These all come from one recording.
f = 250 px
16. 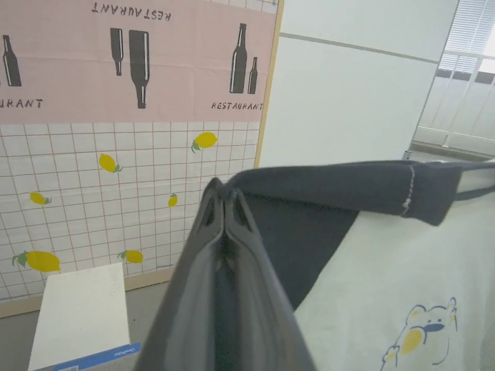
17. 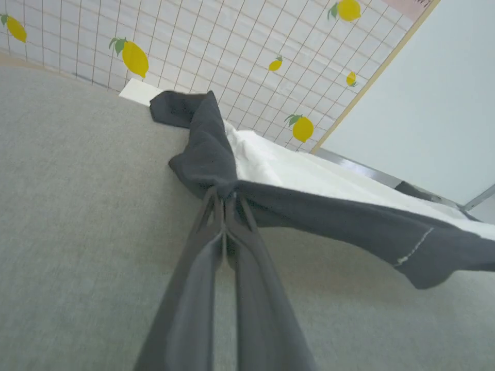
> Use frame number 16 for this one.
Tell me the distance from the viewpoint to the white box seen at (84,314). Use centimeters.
It's roughly 62.8 centimetres from the lens.
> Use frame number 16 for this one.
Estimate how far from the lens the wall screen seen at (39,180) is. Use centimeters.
I'd estimate 57.5 centimetres.
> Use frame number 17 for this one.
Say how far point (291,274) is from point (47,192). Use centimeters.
I get 20.3 centimetres.
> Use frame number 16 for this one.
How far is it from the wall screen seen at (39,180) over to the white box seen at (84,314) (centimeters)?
Just about 37.2 centimetres.
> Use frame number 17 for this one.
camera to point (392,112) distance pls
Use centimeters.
About 110.6 centimetres from the camera.
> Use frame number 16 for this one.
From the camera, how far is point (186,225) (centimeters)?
That's 86.1 centimetres.
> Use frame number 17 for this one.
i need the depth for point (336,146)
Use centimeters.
Roughly 121.3 centimetres from the viewpoint.
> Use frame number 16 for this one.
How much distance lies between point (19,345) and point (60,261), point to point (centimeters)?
That's roughly 25.4 centimetres.
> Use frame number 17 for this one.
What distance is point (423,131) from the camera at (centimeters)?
Depth: 118.4 centimetres.
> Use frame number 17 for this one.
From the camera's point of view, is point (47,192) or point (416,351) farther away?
I'd go with point (416,351).
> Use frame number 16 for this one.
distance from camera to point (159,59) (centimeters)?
It's 59.5 centimetres away.
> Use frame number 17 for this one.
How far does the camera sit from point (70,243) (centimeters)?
It's roughly 15.2 centimetres from the lens.
